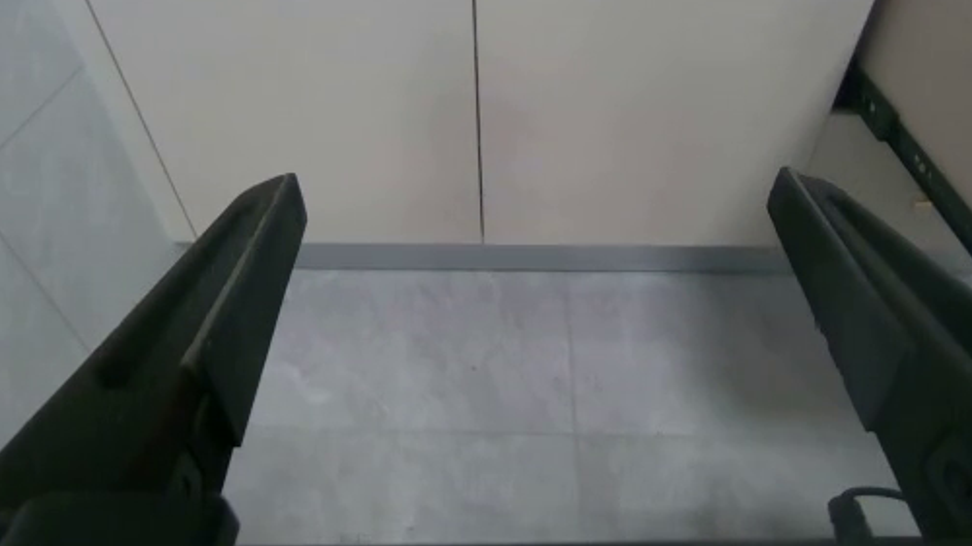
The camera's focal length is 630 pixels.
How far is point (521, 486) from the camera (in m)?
0.775
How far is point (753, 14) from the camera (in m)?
0.669
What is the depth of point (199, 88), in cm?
73.1
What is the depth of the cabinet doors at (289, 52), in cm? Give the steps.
Physical size ≈ 40.7 cm
Opposite edges: (109, 52), (473, 52)
Apparent size = 473 - 109 = 364 px
Distance from the camera = focal length × physical size / apparent size = 630 × 40.7 / 364 = 70.4 cm
